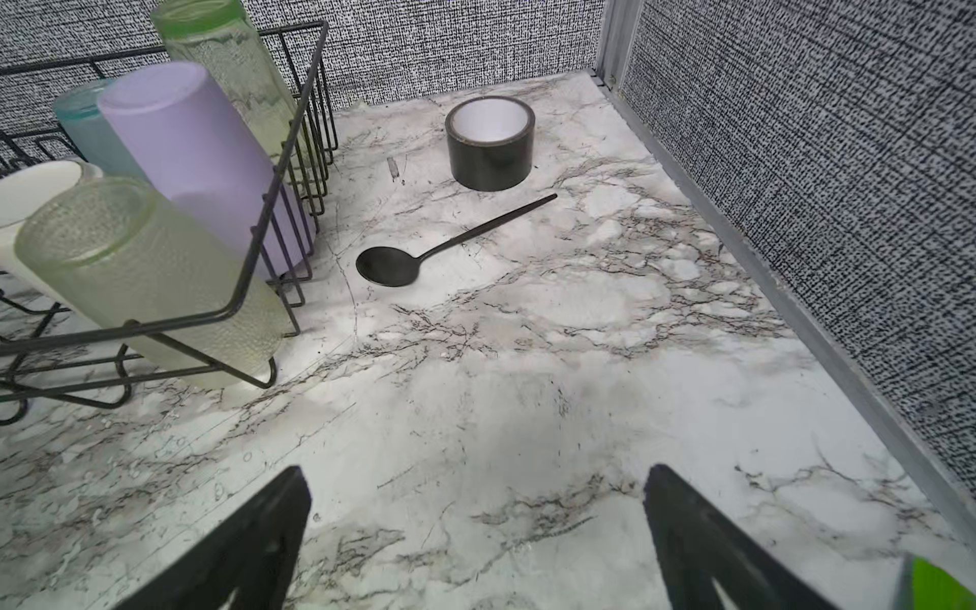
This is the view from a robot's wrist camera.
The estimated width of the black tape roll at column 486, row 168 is 3 in.
